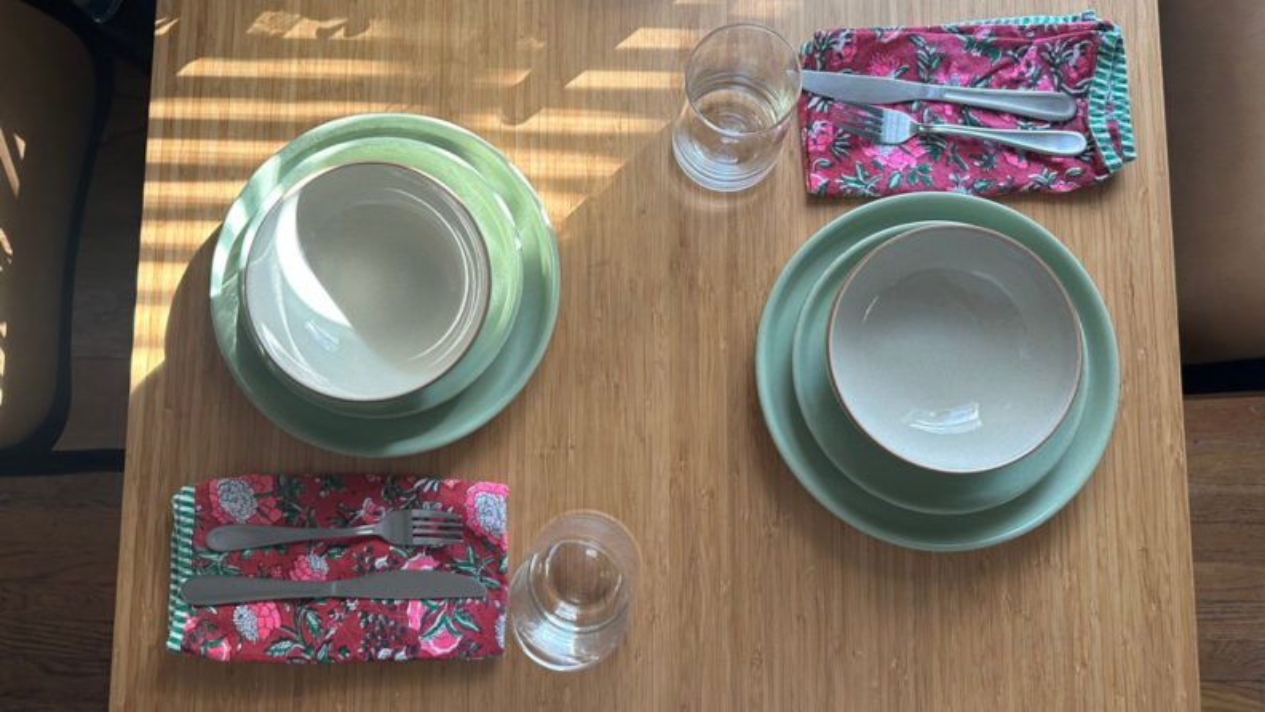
For a two-finger grasp, how wide is the white ceramic bowl near (954, 348)? Tell me briefly.

7.2 inches wide.

Report the depth value at the silver fork near (385, 529). Tell me briefly.

Roughly 35.6 inches.

I'd like the real length of the red floral print napkin near (336, 564), please. Tell me briefly.

9.8 inches or so.

How long is the silver fork near (385, 529), as best you can tell? Tell me briefly.

Around 7.6 inches long.

Let me know the length of the silver knife near (334, 588). Tell me briefly.

Maybe 8.9 inches.

How far from the white ceramic bowl near (954, 348) is the red floral print napkin near (336, 564)? Tell me briefly.

Roughly 19.4 inches.

